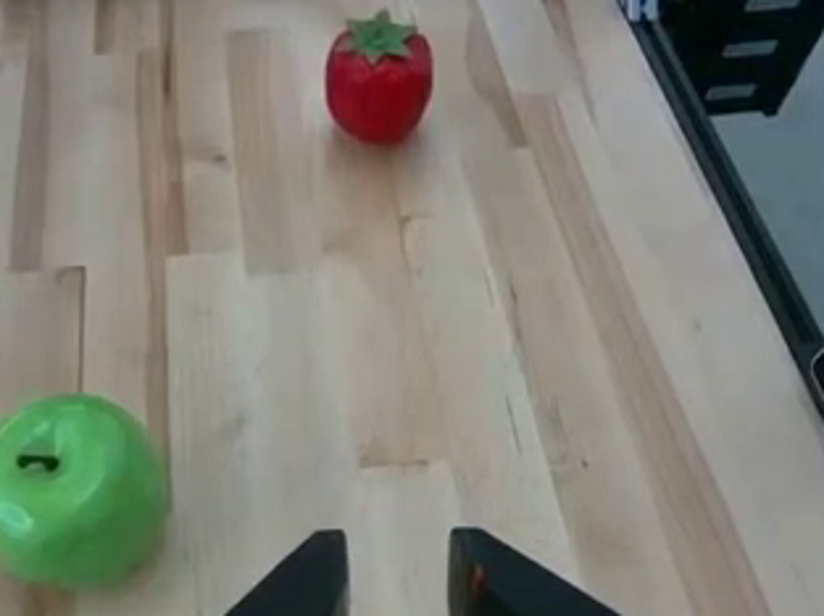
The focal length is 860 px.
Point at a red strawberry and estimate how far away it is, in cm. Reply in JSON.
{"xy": [377, 56], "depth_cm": 47.2}
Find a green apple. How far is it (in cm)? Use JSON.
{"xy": [67, 477], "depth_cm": 32.8}
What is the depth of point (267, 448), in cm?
41.1
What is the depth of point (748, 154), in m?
1.727
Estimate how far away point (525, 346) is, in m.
0.439
